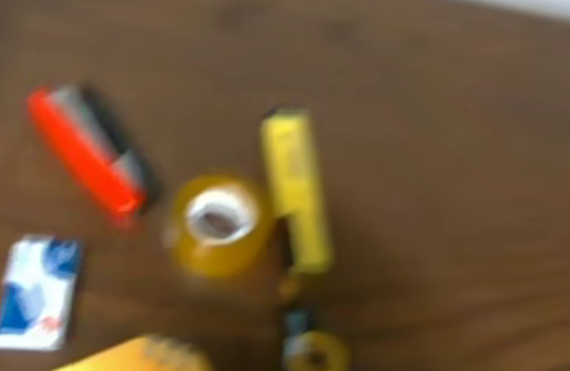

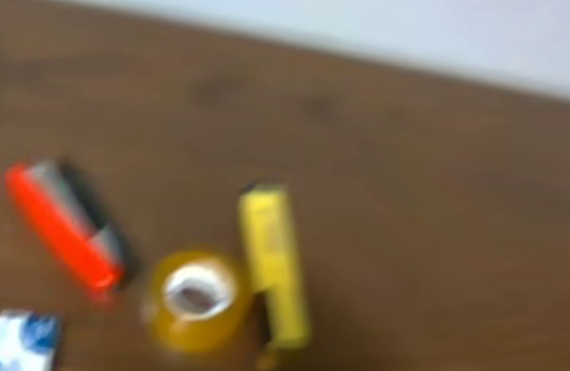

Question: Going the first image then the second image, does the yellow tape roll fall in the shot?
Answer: yes

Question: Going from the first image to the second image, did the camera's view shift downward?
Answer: no

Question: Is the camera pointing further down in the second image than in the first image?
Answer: no

